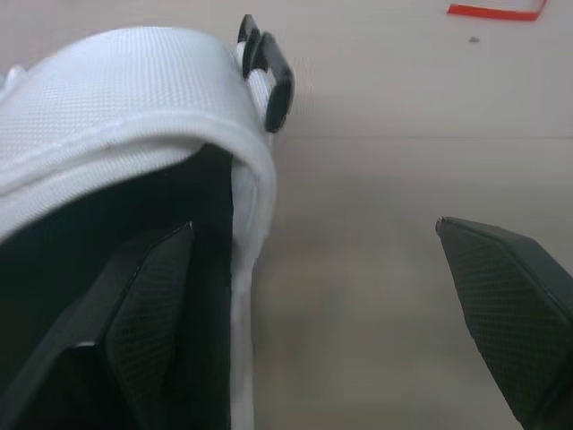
estimated depth of the surface at <159, 363>: 7 centimeters.
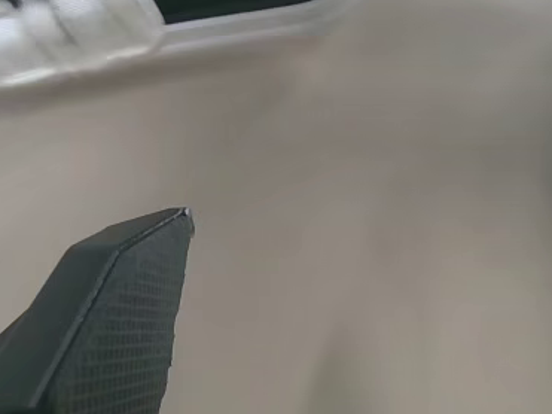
estimated depth of the surface at <110, 8>: 28 centimeters.
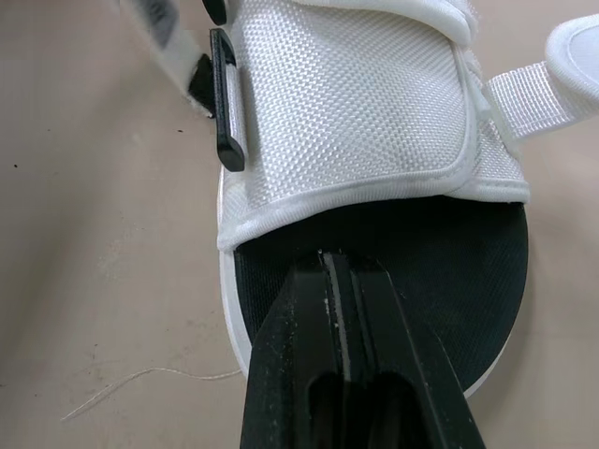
estimated depth of the surface at <328, 194>: 9 centimeters.
